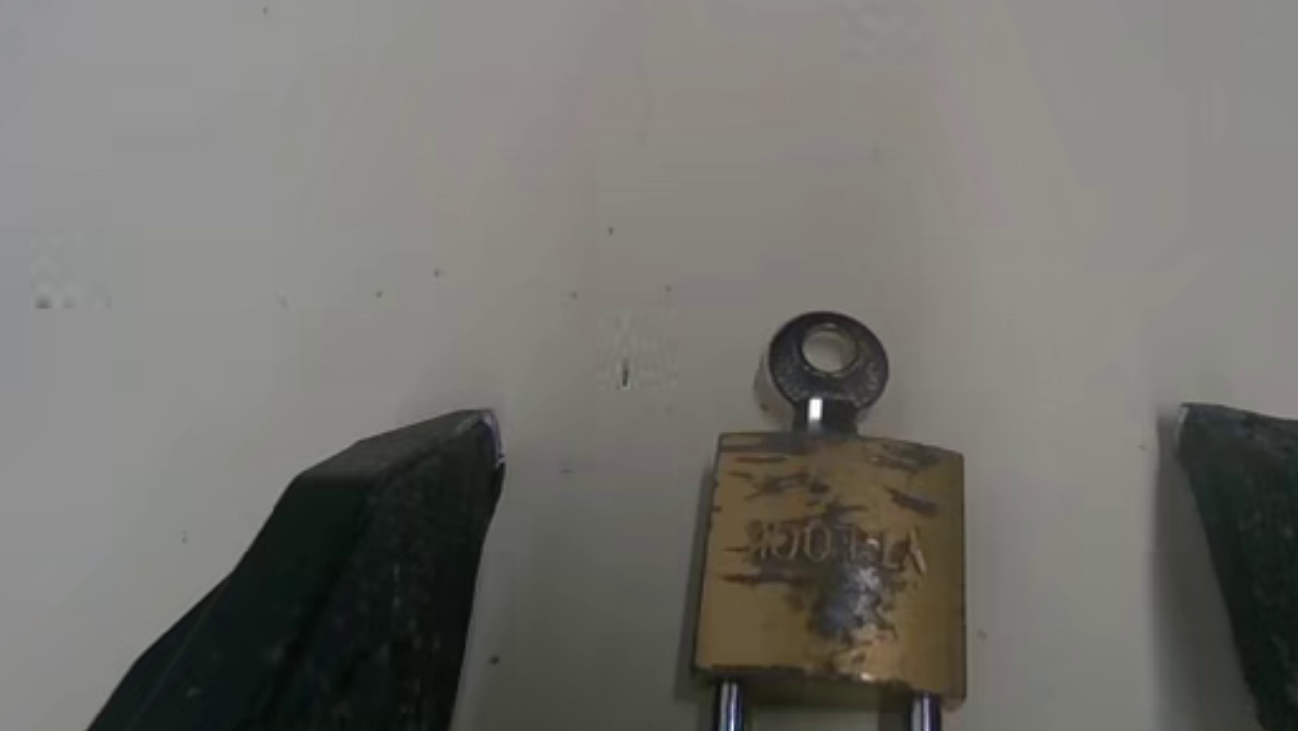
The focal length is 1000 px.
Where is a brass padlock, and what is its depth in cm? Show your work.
Location: (836, 575)
Opposite edges: (699, 623), (965, 623)
Span in pixels = 965 − 699 = 266 px
Real span ≈ 2.3 cm
Distance = focal length × real span ÷ span in pixels = 1000 × 2.3 ÷ 266 = 8.6 cm
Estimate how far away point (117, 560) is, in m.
0.10
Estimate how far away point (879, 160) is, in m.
0.12
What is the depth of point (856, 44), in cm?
12.7
